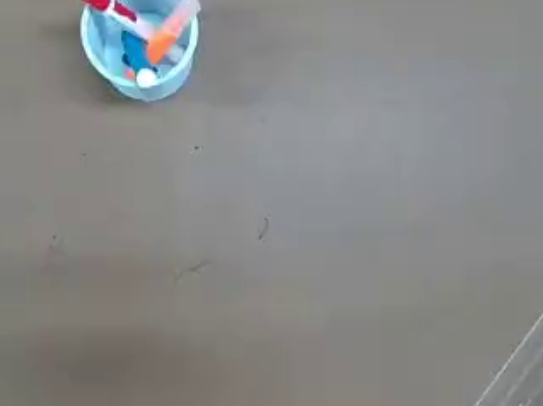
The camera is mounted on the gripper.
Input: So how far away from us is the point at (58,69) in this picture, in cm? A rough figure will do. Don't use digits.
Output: sixty centimetres
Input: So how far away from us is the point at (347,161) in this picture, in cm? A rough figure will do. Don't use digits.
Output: sixty-two centimetres
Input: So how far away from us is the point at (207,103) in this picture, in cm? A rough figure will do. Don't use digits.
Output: sixty-one centimetres
